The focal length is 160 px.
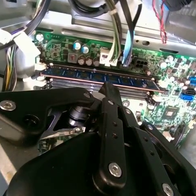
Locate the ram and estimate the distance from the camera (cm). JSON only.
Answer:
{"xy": [87, 76], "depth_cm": 17.9}

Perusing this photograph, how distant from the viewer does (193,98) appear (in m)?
0.222

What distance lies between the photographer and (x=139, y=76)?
0.666 feet

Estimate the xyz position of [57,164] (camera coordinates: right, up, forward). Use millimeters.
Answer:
(-15, -26, 62)

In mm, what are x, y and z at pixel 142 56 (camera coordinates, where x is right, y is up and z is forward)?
(55, 52, 198)

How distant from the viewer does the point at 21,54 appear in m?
0.203

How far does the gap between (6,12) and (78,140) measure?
11.0 centimetres

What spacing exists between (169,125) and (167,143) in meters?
0.167

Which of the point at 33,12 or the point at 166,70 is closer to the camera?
the point at 33,12

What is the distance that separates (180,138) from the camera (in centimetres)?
26.1

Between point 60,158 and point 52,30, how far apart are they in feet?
0.537

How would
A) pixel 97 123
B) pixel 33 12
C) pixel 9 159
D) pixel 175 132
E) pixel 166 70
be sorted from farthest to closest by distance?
pixel 175 132
pixel 166 70
pixel 33 12
pixel 97 123
pixel 9 159

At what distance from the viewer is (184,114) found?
0.246 metres

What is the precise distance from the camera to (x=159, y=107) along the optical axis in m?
0.238

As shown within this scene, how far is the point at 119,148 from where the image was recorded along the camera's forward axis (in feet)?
0.241

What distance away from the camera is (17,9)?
0.143 metres

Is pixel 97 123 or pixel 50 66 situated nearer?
pixel 97 123

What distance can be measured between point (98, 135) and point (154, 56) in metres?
0.151
